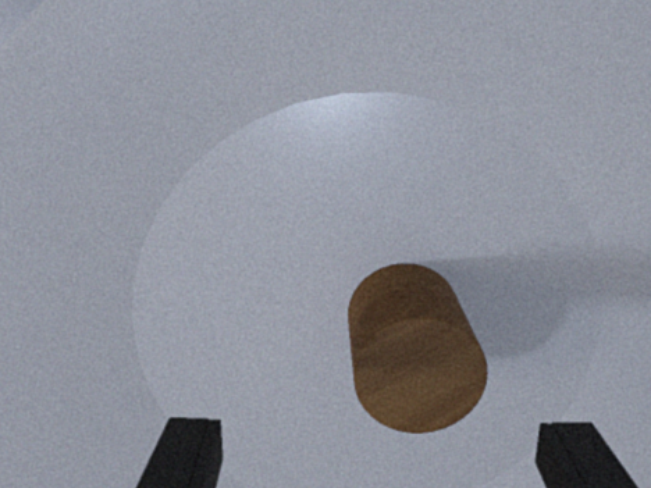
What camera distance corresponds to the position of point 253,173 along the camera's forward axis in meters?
0.174

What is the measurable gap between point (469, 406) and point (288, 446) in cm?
7.2

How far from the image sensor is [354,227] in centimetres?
18.0

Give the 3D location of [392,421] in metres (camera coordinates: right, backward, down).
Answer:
(0.017, -0.163, 0.046)

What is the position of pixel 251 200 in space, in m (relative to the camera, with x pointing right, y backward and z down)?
(-0.021, -0.177, -0.012)

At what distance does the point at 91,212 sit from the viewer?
17.2 centimetres

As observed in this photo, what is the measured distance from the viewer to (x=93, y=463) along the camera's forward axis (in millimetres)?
200

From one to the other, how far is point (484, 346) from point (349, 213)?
61 millimetres

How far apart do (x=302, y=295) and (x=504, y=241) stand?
62 mm

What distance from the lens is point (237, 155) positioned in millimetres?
172

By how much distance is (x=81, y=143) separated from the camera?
0.162m

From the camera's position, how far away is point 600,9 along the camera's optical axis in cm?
14.9

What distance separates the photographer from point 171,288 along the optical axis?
0.187 meters

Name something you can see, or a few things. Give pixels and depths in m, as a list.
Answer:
- plate (337, 152): 0.172 m
- cylinder (413, 351): 0.155 m
